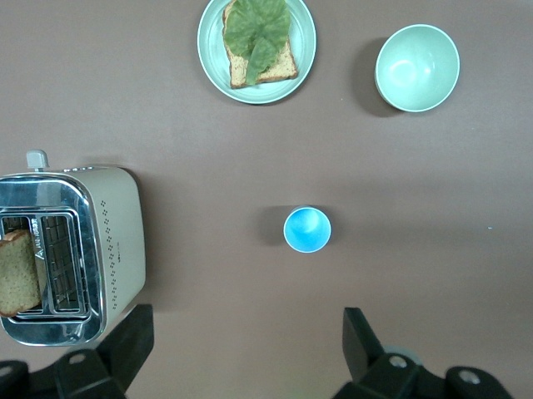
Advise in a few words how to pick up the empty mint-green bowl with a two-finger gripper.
Pinch its rim gently from above.
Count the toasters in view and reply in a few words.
One toaster.
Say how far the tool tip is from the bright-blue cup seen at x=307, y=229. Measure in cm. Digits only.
44.4
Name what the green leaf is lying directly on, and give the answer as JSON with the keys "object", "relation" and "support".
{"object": "green leaf", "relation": "on", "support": "slice of bread"}
